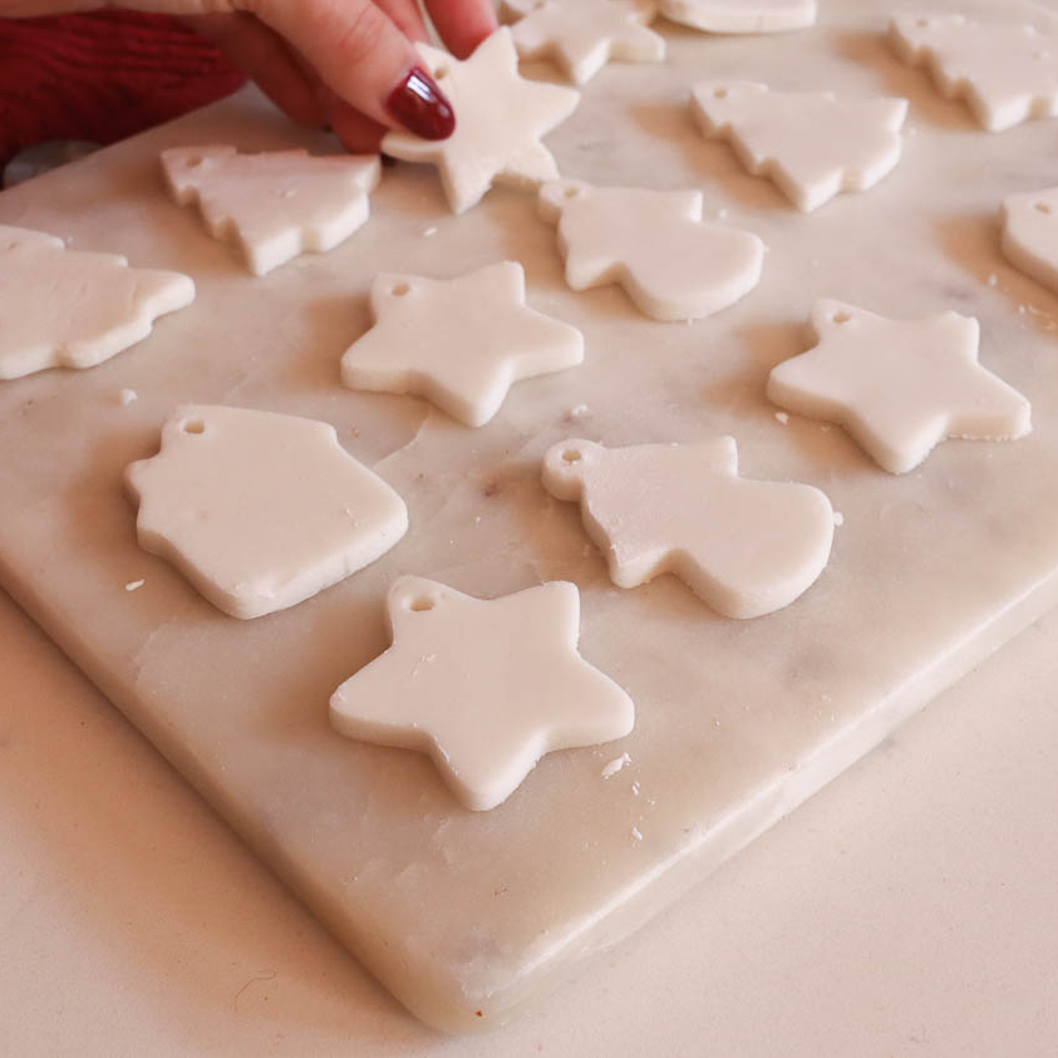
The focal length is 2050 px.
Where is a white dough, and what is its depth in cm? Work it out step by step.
Pixel: (482, 684)
Opposite edges: (344, 682), (630, 699)
Apparent span = sqrt((630 - 344)**2 + (699 - 682)**2) = 287 px
Actual span ~ 5.7 cm
Distance from the camera = focal length * actual span / apparent span = 2050 * 5.7 / 287 = 40.7 cm
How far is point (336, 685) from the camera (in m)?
0.421
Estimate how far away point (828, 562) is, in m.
0.435
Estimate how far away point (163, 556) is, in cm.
44.9
